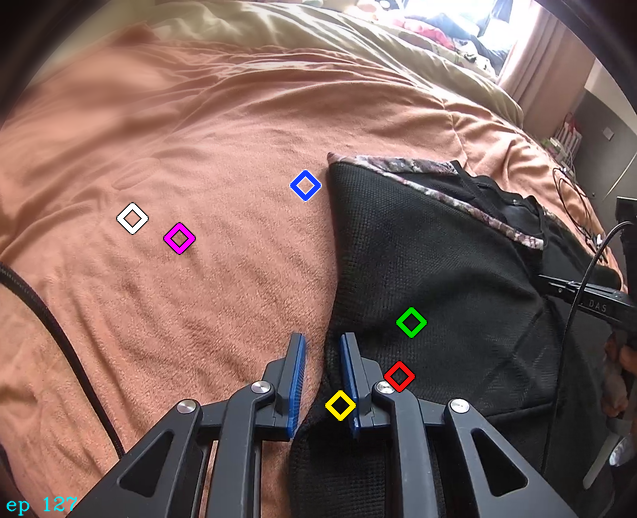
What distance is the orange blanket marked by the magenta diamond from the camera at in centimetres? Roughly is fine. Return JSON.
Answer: {"estimate_cm": 13}
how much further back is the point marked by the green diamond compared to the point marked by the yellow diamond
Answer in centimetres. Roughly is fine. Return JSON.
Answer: {"estimate_cm": 3}
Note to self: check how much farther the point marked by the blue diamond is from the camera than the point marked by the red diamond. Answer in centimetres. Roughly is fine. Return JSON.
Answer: {"estimate_cm": 7}
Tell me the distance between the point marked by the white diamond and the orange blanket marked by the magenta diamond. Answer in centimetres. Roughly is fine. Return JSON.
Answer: {"estimate_cm": 5}
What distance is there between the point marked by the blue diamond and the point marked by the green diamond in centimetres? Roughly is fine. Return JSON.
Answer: {"estimate_cm": 12}
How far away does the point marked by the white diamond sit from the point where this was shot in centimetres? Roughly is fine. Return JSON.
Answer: {"estimate_cm": 13}
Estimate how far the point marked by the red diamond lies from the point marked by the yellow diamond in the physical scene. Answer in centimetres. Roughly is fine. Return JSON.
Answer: {"estimate_cm": 3}
